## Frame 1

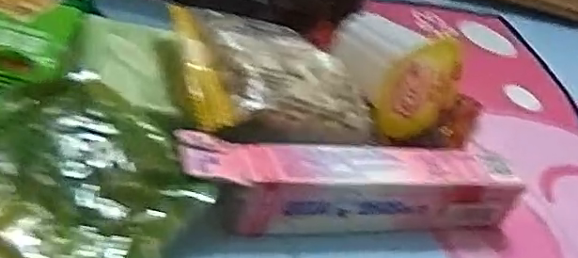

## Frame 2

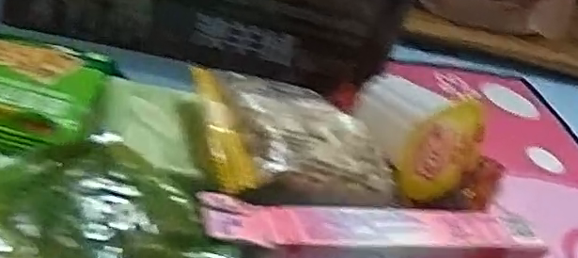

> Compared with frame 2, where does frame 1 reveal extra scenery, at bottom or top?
bottom
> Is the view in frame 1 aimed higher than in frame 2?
no
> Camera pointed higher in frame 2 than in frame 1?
yes
